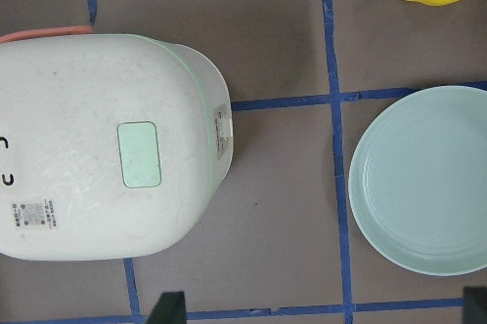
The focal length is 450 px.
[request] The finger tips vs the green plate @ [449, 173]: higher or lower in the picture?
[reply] lower
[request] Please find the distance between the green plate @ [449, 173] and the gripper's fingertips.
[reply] approx. 0.359 m
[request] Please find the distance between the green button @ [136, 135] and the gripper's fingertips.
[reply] approx. 0.193 m
